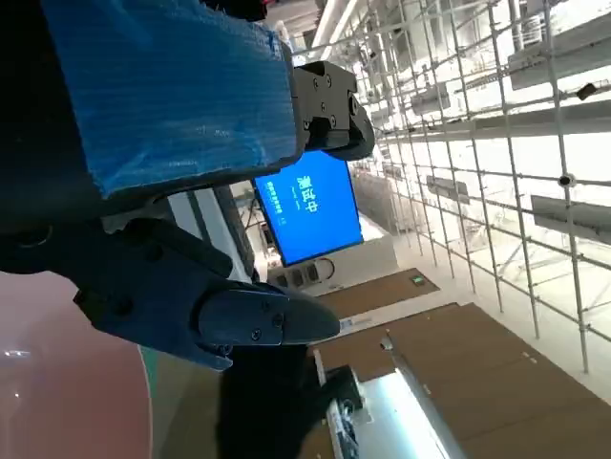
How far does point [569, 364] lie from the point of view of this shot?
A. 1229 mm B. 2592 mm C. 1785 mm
B
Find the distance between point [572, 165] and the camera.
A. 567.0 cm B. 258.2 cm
B
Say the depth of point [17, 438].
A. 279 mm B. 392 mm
A
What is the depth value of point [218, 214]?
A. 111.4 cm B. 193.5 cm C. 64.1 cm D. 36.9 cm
A
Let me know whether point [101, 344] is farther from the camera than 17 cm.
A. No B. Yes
B
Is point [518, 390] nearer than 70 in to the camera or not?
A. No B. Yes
A
